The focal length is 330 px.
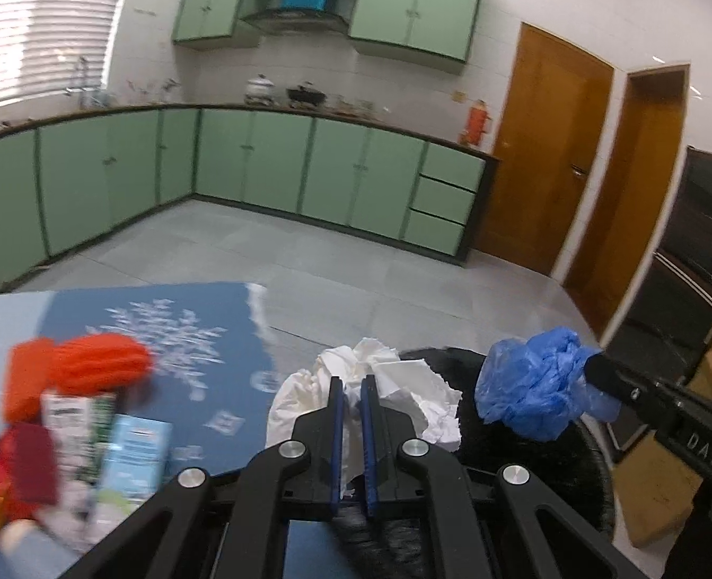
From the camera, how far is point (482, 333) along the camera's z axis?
4.701ft

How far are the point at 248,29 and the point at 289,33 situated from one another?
1.118ft

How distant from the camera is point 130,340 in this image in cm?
25.4

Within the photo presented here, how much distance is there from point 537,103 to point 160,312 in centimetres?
265.8

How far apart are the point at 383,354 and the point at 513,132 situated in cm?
254.6

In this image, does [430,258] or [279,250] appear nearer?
[279,250]

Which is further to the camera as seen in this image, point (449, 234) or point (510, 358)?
point (449, 234)

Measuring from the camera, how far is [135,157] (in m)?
1.497

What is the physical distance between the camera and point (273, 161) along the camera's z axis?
6.597ft

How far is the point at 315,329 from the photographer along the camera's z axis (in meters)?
1.221

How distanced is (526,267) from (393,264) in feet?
4.461

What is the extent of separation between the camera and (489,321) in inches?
60.70

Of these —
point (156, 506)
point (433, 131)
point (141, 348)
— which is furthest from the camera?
point (433, 131)

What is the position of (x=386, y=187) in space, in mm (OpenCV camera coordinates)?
(188, -632, 1946)

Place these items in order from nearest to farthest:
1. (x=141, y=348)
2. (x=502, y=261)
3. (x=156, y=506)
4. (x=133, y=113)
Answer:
(x=156, y=506) < (x=141, y=348) < (x=133, y=113) < (x=502, y=261)

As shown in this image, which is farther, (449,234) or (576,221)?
(576,221)

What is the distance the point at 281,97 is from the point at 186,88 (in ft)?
3.082

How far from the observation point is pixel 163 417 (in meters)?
0.245

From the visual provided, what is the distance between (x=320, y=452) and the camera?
8.0 centimetres

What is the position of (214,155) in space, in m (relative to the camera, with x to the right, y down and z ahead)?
(-1.022, -0.983, 2.060)

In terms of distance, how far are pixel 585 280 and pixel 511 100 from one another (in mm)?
1546

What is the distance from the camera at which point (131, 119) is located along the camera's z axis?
52.54 inches

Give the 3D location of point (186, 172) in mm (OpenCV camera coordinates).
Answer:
(-1239, -872, 2045)
